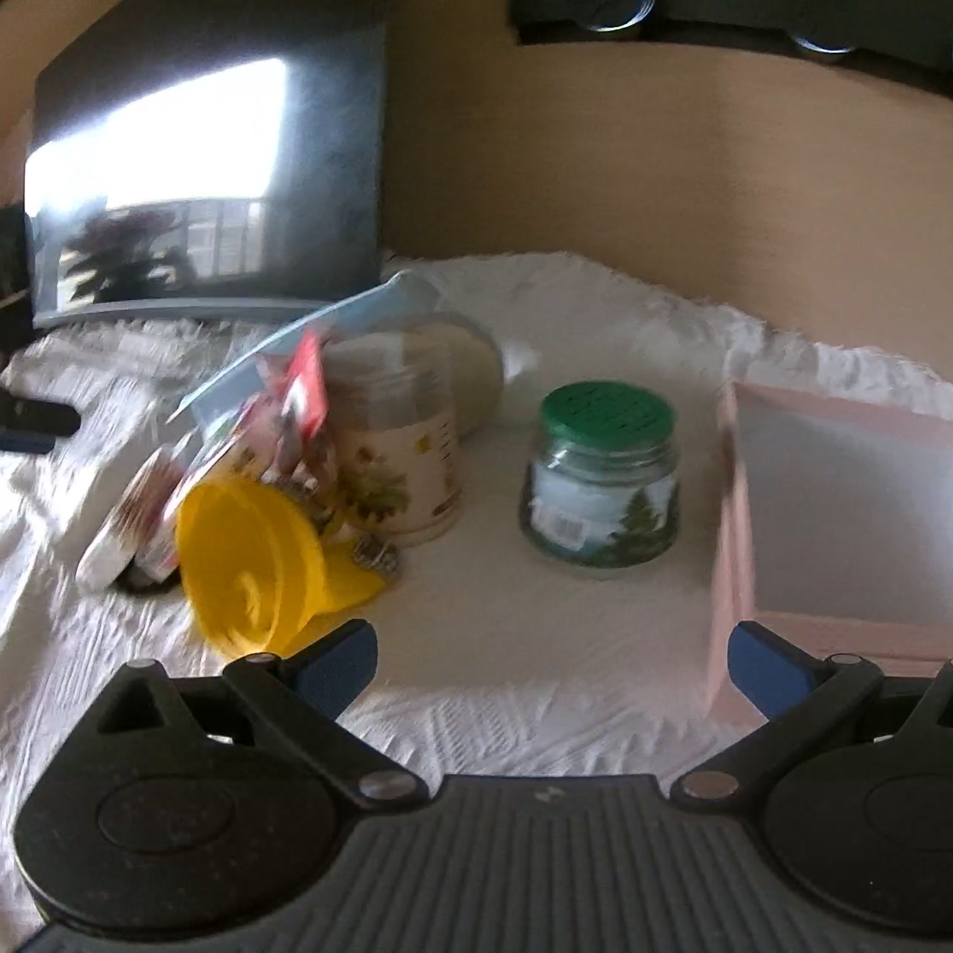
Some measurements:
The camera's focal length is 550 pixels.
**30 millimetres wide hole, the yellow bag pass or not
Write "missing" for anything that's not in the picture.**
missing

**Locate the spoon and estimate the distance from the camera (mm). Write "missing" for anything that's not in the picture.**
missing

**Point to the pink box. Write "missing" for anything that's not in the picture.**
<909, 630>

